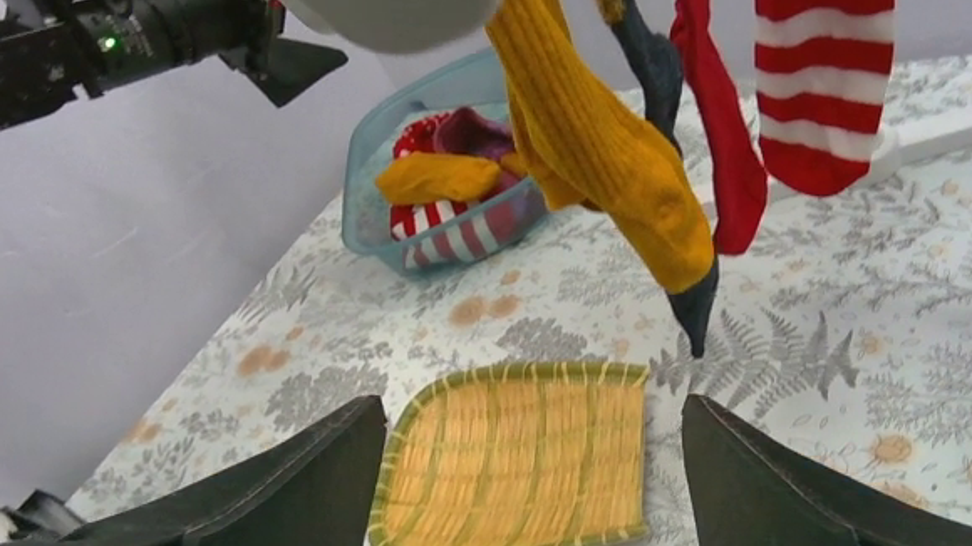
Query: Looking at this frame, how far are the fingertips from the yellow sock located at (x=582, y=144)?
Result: 75 millimetres.
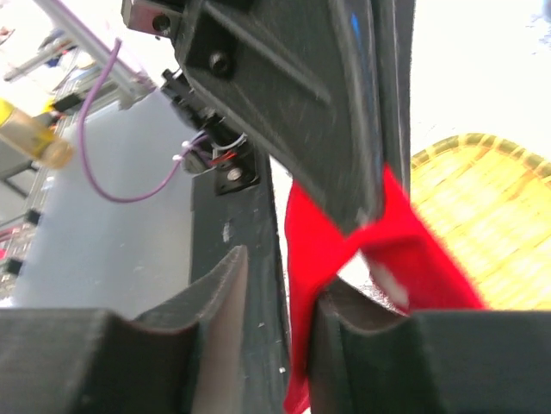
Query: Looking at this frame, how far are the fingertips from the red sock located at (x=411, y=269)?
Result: 75 millimetres.
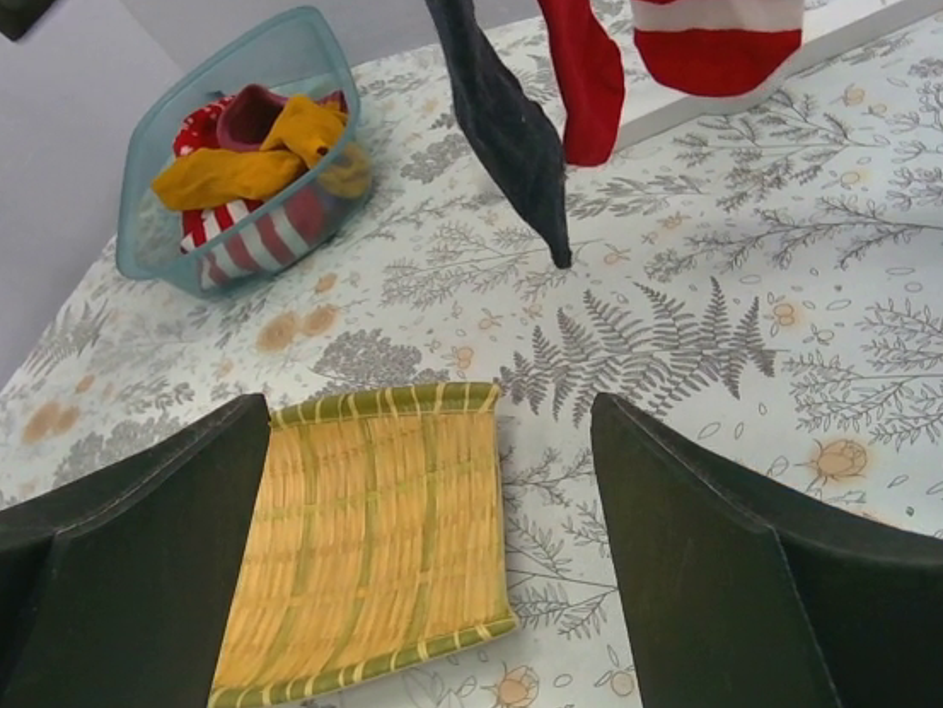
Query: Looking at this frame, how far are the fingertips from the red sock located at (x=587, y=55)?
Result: 157 millimetres.
